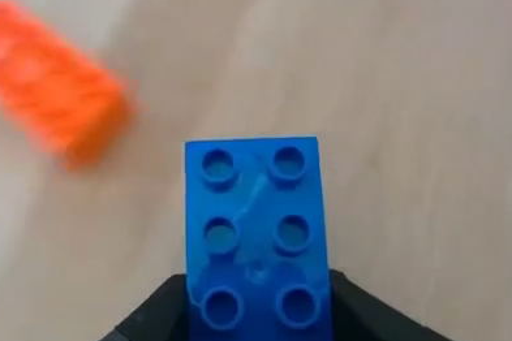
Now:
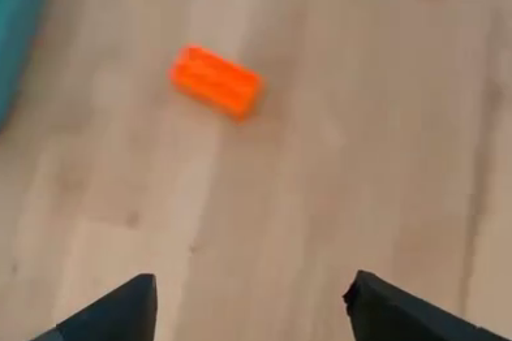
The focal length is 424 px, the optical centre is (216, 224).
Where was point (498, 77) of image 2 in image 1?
out of view
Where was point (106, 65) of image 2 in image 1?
out of view
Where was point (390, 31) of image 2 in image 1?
[419, 38]
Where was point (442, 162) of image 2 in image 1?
[494, 337]
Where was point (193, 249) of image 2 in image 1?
out of view
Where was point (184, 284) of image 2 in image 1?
out of view
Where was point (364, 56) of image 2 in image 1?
[358, 78]
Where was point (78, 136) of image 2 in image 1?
out of view
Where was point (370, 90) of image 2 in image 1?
[360, 149]
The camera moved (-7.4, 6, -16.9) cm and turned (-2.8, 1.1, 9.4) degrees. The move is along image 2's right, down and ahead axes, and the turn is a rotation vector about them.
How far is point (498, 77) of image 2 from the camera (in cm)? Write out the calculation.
Match in image 1: out of view, so can't triangulate
Depth ≈ 31.1 cm
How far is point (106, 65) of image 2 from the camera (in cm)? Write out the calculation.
Match in image 1: out of view, so can't triangulate
Depth ≈ 34.3 cm
